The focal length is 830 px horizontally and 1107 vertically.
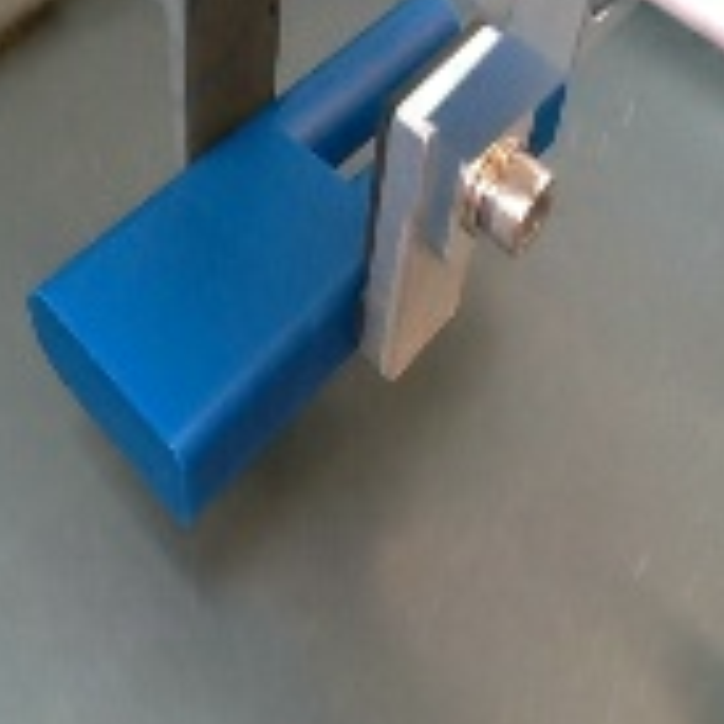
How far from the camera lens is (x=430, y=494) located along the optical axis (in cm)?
15.7

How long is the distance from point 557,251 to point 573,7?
8.9 cm

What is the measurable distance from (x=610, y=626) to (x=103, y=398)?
0.091m

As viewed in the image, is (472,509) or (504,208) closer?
(504,208)

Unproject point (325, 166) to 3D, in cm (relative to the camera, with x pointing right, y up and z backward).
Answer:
(-0.7, 2.7, -15.3)

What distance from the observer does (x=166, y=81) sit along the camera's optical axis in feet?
0.701

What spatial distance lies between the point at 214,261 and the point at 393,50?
0.211 feet

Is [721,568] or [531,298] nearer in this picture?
[721,568]

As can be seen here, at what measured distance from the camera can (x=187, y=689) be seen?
132 mm

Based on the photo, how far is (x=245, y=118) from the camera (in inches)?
6.35

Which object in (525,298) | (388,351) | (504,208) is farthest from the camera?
(525,298)

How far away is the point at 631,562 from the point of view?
154mm

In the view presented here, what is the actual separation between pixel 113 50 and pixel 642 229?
0.138 meters

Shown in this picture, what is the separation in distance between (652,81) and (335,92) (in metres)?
0.103

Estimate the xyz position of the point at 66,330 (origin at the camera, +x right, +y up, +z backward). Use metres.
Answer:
(-0.047, 0.004, -0.128)

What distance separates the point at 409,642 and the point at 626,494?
0.160 feet

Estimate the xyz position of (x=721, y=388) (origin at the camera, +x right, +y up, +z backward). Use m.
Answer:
(0.072, -0.004, -0.177)

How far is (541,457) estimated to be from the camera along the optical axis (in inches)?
6.46

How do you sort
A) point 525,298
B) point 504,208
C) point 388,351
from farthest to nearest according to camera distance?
1. point 525,298
2. point 388,351
3. point 504,208

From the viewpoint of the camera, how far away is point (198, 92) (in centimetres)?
14.8

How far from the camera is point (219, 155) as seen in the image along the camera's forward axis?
0.153 m

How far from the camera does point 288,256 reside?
0.457 ft
